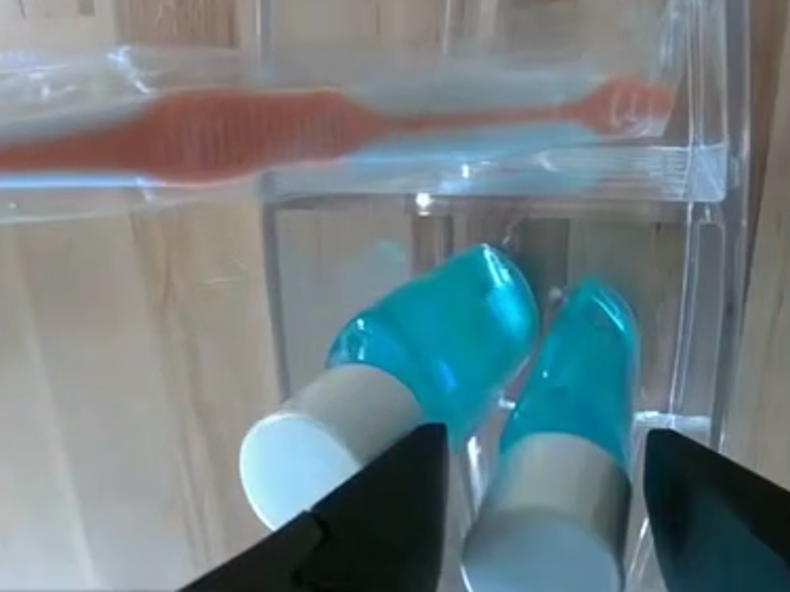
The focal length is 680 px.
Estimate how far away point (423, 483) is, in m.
0.09
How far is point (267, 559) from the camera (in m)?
0.07
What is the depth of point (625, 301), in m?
0.17
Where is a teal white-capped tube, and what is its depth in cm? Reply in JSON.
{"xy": [557, 460], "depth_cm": 9.5}
